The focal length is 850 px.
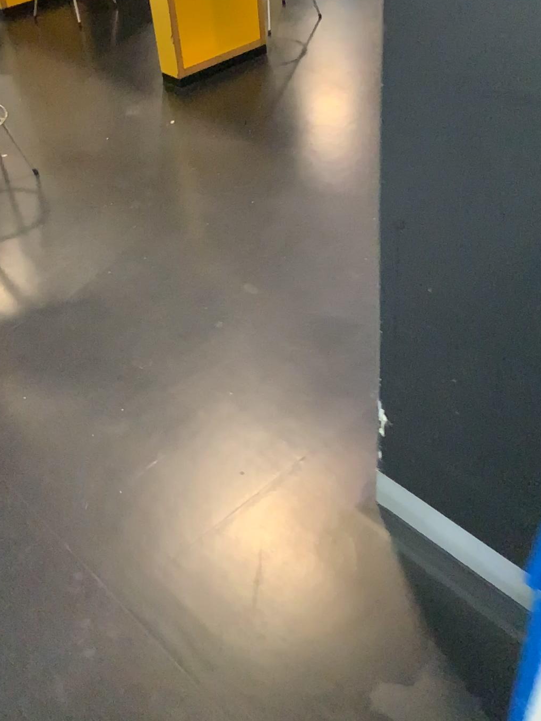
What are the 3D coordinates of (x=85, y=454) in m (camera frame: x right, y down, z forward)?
(-0.39, 0.20, 1.79)

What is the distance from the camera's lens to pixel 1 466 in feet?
5.85

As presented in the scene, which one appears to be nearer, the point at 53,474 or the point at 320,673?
the point at 320,673

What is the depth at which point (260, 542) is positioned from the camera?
159 cm

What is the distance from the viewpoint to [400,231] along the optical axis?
1218 mm

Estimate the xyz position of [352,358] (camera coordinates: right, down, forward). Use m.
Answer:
(0.19, 0.00, 1.96)

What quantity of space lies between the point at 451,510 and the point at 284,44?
2577 mm

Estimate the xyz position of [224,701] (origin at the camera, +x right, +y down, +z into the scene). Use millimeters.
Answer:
(-72, 535, 1368)

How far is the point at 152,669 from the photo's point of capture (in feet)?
4.65

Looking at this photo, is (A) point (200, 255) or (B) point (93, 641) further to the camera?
(A) point (200, 255)

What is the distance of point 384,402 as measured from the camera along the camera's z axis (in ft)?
4.78

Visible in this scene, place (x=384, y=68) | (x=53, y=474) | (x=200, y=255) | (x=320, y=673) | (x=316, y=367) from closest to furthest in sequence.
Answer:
1. (x=384, y=68)
2. (x=320, y=673)
3. (x=53, y=474)
4. (x=316, y=367)
5. (x=200, y=255)

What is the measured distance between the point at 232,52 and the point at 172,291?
1.61 metres

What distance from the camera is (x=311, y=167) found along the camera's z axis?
8.74 feet

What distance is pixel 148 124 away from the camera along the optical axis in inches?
118

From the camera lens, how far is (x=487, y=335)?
1.19 metres

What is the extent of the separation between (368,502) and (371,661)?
0.32m

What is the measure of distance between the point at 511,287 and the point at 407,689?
665 millimetres

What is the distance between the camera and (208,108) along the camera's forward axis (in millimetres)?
3057

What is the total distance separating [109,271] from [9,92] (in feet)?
4.73

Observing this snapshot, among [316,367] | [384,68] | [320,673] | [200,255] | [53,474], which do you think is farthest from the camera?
[200,255]

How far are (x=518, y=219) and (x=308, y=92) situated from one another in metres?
2.23
